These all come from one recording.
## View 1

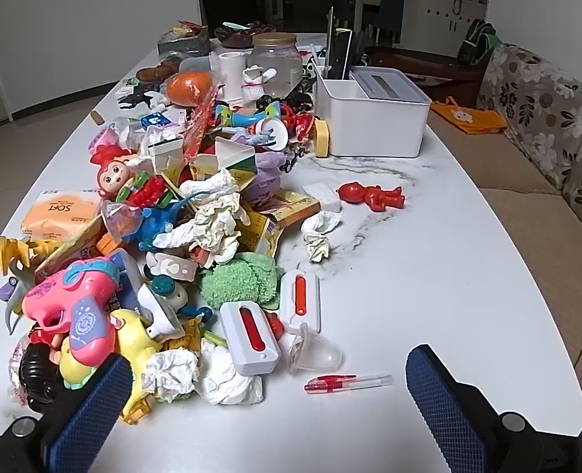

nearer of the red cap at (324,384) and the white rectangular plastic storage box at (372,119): The red cap.
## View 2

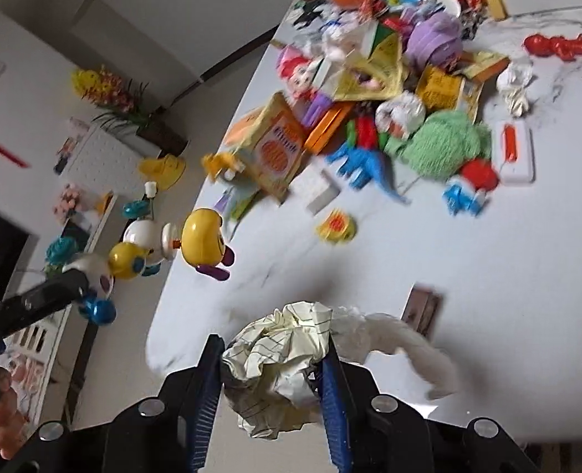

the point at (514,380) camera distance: 0.178 meters.
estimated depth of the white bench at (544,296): 0.192 meters.
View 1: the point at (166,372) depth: 0.226 meters.
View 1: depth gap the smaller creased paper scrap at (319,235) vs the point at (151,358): 0.148 meters.
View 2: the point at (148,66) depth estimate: 3.597 meters.
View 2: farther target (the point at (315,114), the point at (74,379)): The point at (74,379).
